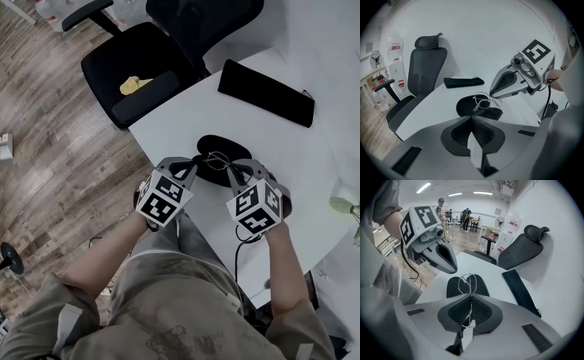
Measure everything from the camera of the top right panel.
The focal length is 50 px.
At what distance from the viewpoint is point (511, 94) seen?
11.8 centimetres

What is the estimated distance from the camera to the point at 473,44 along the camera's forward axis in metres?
0.42

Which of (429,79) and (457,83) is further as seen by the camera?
(429,79)

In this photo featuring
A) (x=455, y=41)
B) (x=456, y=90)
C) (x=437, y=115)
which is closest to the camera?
(x=437, y=115)

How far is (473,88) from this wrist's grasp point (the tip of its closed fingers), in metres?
0.30

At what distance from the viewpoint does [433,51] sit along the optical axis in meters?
0.36

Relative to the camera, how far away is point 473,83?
0.45 meters

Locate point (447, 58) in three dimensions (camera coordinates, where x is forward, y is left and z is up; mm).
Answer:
(496, 272, 337)

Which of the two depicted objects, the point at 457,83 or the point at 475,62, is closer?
the point at 457,83

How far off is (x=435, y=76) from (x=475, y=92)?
1.242 feet

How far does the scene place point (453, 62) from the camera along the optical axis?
514 mm

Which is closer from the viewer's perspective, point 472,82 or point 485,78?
point 472,82

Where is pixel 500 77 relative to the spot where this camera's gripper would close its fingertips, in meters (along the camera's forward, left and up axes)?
(0.037, -0.078, 0.091)

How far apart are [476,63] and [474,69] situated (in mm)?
71

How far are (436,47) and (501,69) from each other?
55.5cm

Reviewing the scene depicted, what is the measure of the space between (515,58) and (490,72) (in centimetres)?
47.1

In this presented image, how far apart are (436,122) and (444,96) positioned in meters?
0.14

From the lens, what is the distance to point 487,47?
1.383ft

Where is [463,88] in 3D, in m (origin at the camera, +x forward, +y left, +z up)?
(0.369, 0.058, 0.011)

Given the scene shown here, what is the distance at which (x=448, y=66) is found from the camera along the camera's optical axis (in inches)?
21.21

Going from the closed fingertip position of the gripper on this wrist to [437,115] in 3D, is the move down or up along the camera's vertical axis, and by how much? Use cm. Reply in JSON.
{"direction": "down", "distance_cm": 3.7}

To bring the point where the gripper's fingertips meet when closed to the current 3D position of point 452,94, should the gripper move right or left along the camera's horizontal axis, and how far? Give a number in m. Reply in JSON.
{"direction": "left", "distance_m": 0.112}

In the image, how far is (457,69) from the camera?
55.2 cm

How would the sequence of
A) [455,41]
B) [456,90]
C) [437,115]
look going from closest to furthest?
[437,115] < [456,90] < [455,41]

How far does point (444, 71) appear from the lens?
0.57 m

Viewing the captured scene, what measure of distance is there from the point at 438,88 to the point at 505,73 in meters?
0.33

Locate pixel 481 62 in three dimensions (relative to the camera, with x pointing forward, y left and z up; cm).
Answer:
(50.2, -9.6, 28.2)
